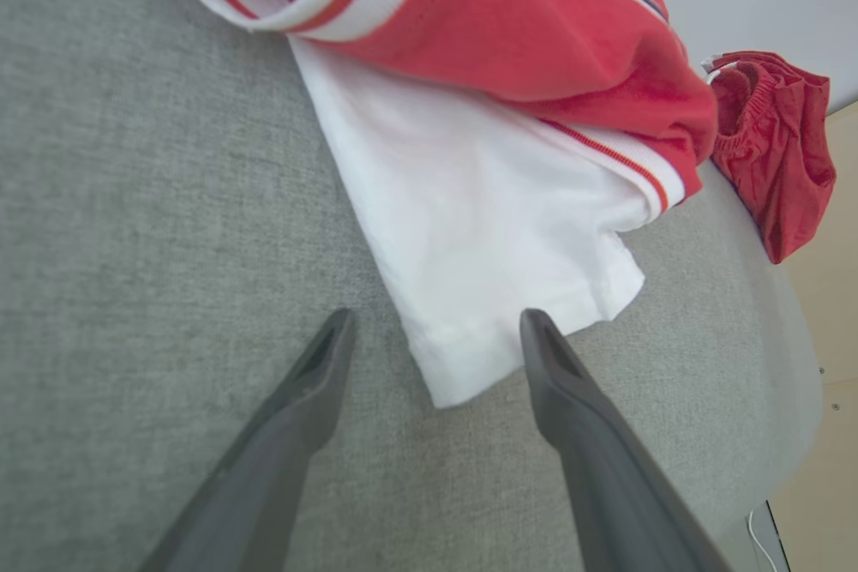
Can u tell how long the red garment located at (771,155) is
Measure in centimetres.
17.3

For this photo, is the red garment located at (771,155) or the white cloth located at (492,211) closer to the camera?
white cloth

